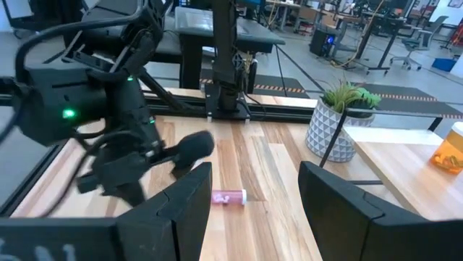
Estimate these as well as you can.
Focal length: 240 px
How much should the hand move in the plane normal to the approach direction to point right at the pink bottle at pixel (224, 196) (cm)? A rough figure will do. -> left: 3, down: 21
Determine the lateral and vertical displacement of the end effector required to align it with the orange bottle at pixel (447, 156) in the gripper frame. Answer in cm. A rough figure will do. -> right: 30, down: 10
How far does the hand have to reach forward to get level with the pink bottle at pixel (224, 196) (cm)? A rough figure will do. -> 26
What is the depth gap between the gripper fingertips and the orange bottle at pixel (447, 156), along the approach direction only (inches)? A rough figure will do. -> 8
